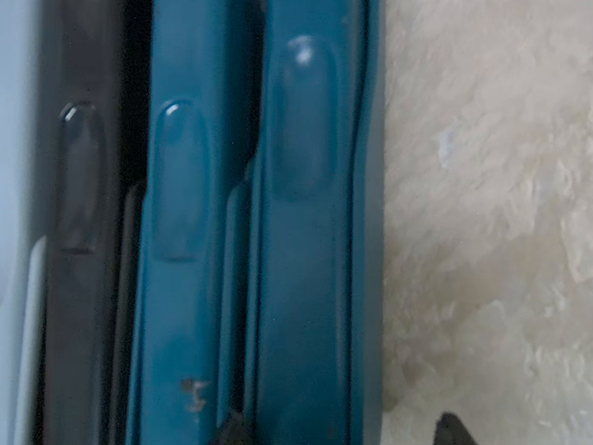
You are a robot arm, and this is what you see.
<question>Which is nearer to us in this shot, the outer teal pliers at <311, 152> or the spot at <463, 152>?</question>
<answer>The outer teal pliers at <311, 152> is nearer.</answer>
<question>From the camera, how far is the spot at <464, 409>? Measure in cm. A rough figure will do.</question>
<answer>The depth is 11 centimeters.</answer>
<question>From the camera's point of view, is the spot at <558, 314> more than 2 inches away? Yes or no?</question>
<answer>yes</answer>
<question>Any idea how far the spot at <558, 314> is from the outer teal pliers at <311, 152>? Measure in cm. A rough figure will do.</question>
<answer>The distance is about 7 centimeters.</answer>
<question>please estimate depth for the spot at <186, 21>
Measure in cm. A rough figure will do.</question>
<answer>Somewhere near 10 centimeters.</answer>
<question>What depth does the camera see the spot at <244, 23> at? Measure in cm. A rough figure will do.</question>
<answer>About 11 centimeters.</answer>
